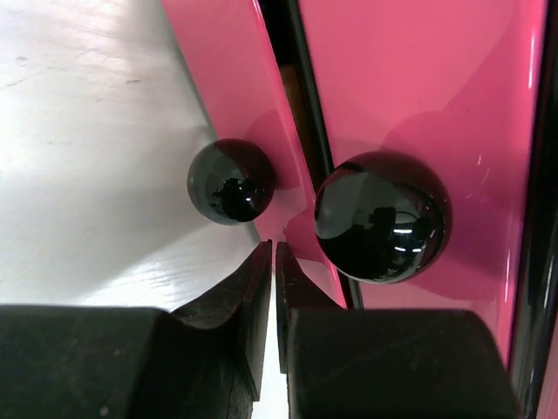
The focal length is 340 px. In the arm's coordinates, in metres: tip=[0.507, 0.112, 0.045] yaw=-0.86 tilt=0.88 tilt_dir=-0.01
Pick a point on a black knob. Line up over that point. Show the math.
Black knob: at (231, 175)
Where the gripper would land: (273, 250)
Error right in the picture ≈ -0.031 m
Error up in the picture ≈ 0.040 m
Picture right, in the arm's axes = (cos(yaw), sin(yaw)) = (cos(-0.86), sin(-0.86)) = (0.652, -0.758)
Picture up, in the arm's axes = (-sin(yaw), cos(yaw)) = (0.758, 0.652)
Move = error right × picture right + error up × picture up = -0.031 × (0.652, -0.758) + 0.040 × (0.758, 0.652) = (0.010, 0.050) m
New position = tip + move = (0.507, 0.112) + (0.010, 0.050) = (0.517, 0.162) m
Distance to move = √(0.010² + 0.050²) = 0.051 m
Already lined up (within 0.02 m)? 0.051 ≥ 0.02, so no
